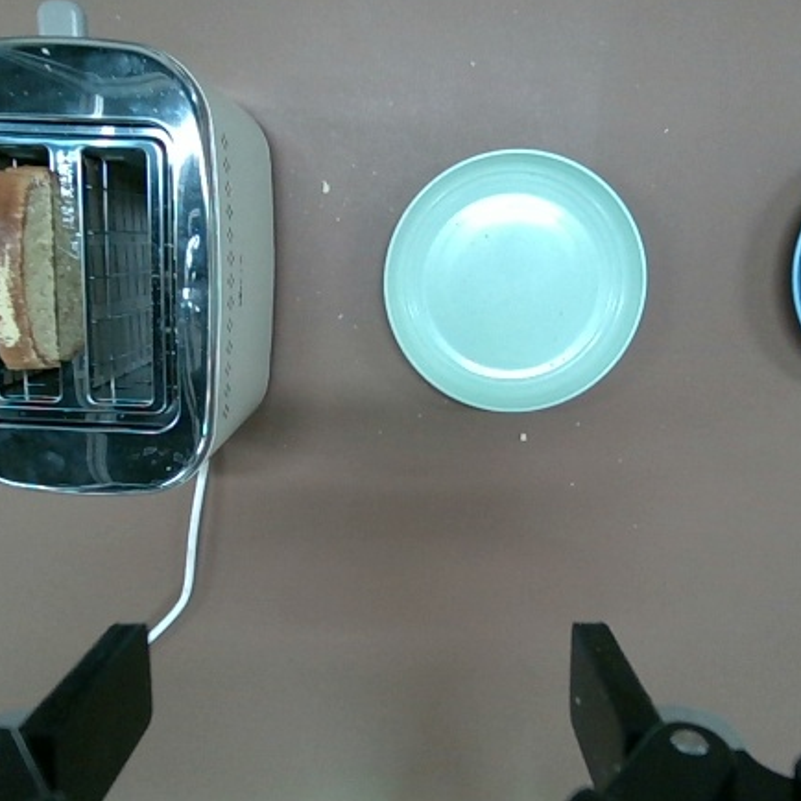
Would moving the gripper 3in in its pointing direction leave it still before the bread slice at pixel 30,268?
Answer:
yes
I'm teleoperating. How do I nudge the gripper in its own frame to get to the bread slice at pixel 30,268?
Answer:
The fingertips will meet the bread slice at pixel 30,268 after a gripper-frame move of 177mm left, 94mm up and 196mm forward.
